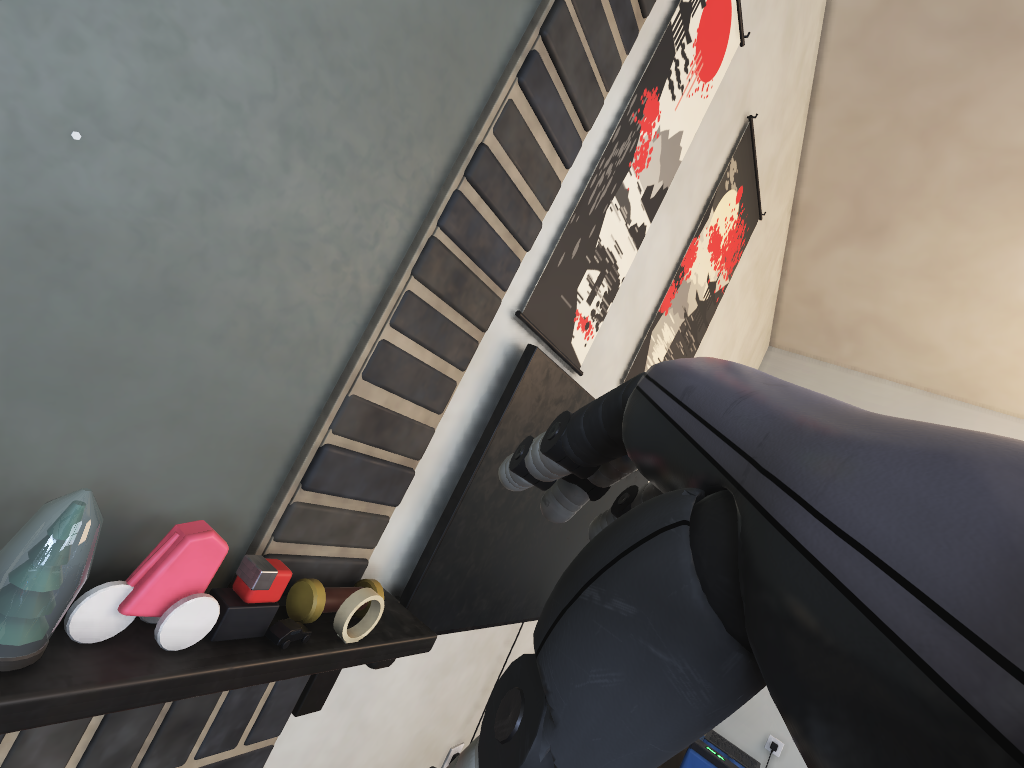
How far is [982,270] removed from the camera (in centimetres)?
266.7

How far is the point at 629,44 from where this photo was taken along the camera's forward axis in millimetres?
1122

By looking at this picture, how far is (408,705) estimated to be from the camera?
151.0 centimetres

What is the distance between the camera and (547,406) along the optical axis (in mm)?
1403

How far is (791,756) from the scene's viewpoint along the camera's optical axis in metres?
3.108

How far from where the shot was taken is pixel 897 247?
2.832 meters

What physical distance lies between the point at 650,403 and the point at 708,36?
179.7 cm

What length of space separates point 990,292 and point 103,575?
3643mm

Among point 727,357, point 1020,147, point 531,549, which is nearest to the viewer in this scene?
point 531,549

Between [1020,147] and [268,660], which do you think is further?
[1020,147]

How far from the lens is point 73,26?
0.484m

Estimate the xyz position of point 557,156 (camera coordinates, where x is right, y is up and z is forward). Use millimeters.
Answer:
(90, 451, 1064)

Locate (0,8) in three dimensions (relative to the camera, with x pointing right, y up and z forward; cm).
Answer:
(-42.5, 31.2, 44.7)

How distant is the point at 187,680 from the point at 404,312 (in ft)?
1.861

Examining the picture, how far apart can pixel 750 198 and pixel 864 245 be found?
3.549 ft

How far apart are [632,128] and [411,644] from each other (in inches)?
50.82

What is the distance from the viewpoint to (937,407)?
3.312 metres

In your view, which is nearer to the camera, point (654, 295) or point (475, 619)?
point (475, 619)

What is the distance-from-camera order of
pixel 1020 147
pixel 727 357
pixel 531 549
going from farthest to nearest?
1. pixel 727 357
2. pixel 1020 147
3. pixel 531 549

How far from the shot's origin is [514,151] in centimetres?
95.7

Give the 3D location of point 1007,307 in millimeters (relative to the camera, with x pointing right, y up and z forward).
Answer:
(2510, 387, 2722)

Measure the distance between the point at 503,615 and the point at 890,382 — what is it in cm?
315.2
